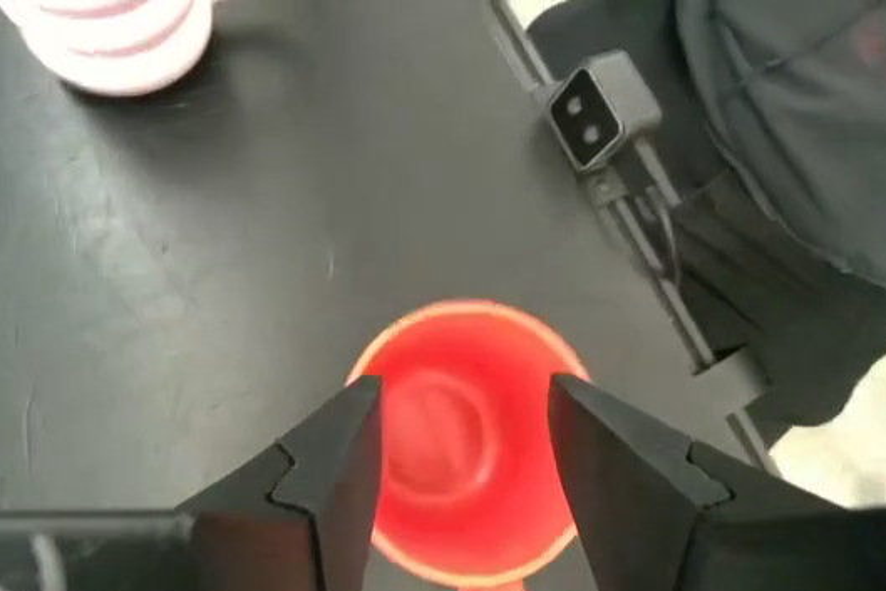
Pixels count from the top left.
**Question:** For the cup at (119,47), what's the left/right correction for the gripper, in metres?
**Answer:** Left by 0.145 metres

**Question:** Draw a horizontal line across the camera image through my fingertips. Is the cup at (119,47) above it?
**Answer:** Yes

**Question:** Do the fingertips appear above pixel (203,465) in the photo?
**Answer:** Yes

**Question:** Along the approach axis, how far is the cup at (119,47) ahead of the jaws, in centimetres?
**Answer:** About 16.9 centimetres

